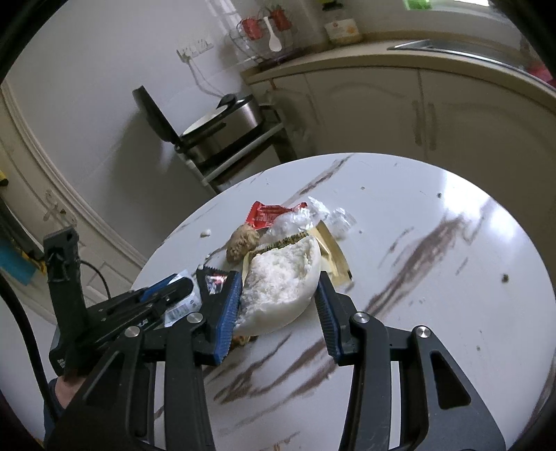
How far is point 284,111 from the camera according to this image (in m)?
0.848

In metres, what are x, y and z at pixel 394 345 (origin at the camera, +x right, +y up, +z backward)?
(0.047, -0.048, -0.065)

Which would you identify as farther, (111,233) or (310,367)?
(111,233)

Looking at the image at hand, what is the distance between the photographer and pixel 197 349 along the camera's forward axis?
0.212 ft

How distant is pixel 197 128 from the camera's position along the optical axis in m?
0.712

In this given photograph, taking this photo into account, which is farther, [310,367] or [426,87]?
[426,87]

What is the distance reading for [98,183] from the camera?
2.561ft

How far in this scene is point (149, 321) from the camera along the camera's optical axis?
5.83 inches

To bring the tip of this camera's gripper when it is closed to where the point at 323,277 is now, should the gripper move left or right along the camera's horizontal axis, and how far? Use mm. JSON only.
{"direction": "right", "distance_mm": 25}

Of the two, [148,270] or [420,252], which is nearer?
[420,252]

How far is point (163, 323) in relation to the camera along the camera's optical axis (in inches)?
6.13

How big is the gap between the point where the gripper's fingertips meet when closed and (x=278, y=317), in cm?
2.8

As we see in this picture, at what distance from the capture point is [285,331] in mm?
166

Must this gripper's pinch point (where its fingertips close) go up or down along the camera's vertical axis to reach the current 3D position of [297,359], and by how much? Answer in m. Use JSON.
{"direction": "down", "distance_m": 0.071}

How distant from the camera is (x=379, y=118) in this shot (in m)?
0.524

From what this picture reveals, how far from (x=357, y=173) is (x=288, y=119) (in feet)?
2.296

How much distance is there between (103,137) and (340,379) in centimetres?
116.0

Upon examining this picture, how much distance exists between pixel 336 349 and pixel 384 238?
143 millimetres

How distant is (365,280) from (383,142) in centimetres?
57.9

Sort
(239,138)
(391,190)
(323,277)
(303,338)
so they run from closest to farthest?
(323,277) → (303,338) → (391,190) → (239,138)

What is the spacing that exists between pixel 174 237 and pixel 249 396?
0.277 metres

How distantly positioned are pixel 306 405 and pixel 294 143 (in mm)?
920

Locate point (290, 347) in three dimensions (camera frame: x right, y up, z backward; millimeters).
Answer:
(13, -101, -155)

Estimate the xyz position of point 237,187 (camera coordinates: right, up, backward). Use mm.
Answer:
(-62, 61, -351)

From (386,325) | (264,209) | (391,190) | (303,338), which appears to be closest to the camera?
(386,325)

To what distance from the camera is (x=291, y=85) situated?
28.12 inches

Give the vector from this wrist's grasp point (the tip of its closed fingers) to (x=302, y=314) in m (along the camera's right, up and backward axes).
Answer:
(0.023, -0.040, -0.042)
